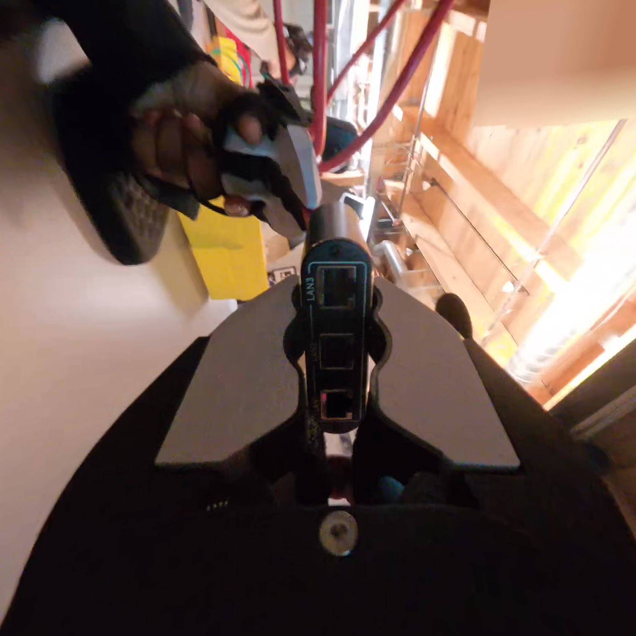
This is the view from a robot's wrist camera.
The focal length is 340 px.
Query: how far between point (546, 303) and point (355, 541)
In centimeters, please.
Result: 386.7
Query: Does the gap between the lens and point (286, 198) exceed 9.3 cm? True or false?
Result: True.
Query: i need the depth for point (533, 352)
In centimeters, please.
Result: 238.7
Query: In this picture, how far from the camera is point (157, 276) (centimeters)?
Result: 34.9
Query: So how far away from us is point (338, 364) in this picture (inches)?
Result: 4.6
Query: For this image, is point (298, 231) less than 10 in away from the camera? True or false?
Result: True.
